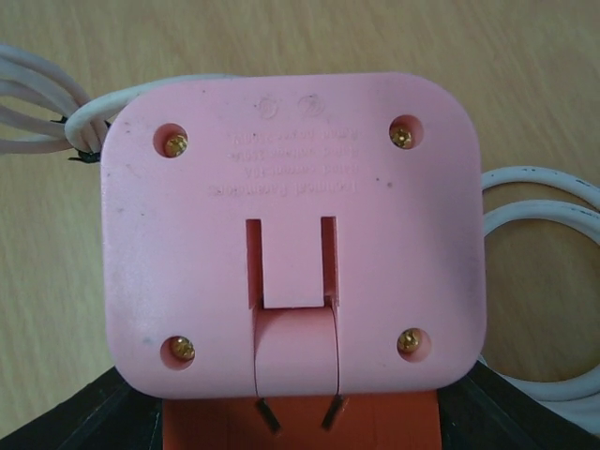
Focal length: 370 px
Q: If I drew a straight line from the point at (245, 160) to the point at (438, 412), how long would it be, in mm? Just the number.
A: 59
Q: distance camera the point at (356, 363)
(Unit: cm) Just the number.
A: 6.2
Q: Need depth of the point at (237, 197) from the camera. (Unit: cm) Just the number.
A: 6.4
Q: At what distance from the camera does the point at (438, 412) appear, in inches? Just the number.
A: 2.7
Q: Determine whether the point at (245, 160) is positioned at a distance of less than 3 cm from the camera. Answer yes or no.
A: no
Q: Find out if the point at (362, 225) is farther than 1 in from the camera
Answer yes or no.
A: yes
